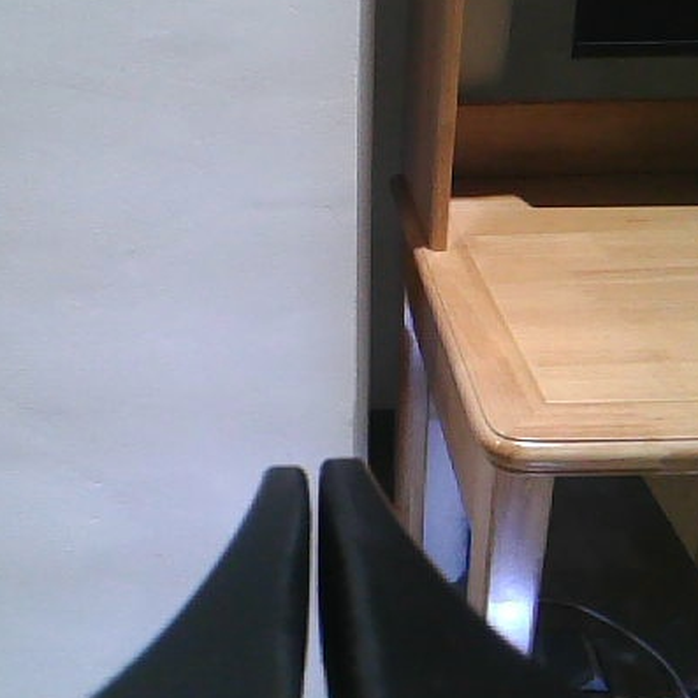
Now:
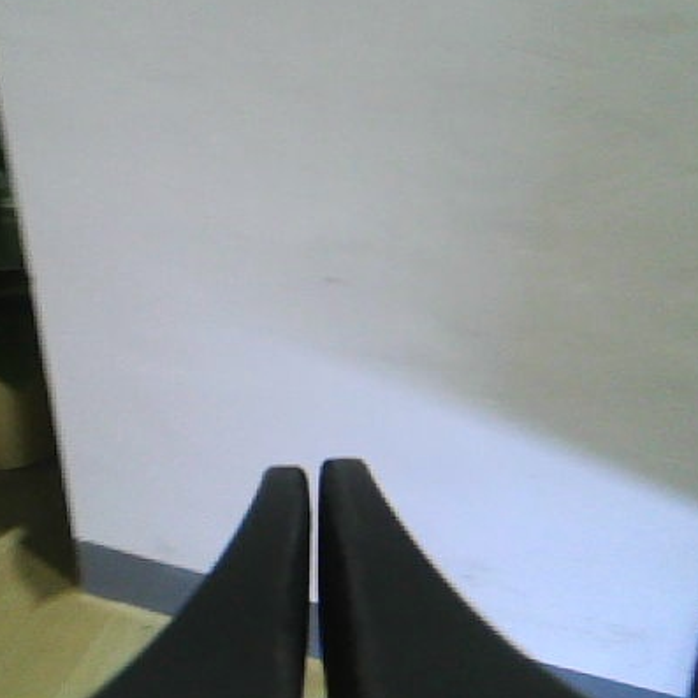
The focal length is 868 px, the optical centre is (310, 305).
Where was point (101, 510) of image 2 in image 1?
out of view
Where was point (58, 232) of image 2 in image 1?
out of view
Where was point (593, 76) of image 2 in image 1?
[130, 106]
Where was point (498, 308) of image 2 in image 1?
[82, 380]
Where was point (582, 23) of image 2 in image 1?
[105, 46]
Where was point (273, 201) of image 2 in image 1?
out of view
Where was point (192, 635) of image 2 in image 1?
on the gripper
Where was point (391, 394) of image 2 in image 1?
out of view
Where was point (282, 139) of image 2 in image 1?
out of view
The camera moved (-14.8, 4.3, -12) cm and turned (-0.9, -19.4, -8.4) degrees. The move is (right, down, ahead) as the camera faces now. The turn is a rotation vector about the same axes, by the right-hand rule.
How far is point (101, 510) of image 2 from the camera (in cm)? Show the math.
Match in image 1: out of view, so can't triangulate
Estimated depth ≈ 136.0 cm
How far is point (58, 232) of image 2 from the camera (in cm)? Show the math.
Match in image 1: out of view, so can't triangulate
Estimated depth ≈ 115.0 cm
